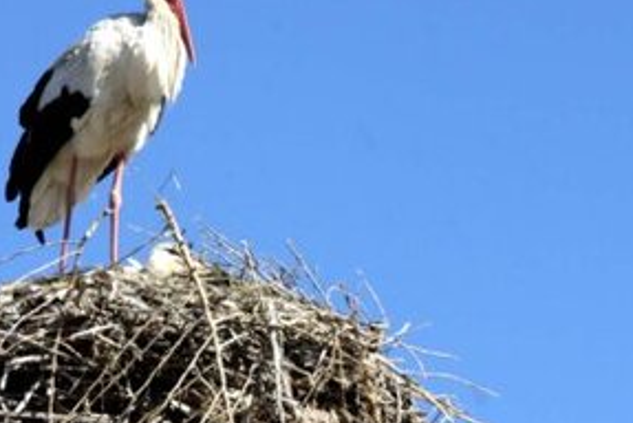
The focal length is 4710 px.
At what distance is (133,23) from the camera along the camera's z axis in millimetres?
23307

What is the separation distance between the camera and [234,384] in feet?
53.0

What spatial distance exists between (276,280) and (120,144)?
238 inches

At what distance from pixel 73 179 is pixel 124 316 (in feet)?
22.9

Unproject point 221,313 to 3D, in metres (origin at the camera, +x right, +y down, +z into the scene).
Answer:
(-0.33, 0.36, 16.56)

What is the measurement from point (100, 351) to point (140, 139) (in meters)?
7.07

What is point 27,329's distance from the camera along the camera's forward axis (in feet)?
54.5

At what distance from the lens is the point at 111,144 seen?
23.2m

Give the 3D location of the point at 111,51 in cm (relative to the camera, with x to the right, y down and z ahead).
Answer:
(-99, -77, 2280)

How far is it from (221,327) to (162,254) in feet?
6.52

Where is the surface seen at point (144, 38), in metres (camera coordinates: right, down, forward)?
(-0.84, -0.84, 22.98)

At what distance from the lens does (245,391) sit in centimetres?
1608

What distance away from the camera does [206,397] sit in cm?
1596

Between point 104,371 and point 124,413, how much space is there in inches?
10.9

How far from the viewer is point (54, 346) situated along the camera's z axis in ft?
53.8

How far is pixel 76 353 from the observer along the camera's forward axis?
16.4 metres

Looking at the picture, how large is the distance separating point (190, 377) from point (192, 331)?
0.92 feet

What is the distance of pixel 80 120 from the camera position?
2284cm
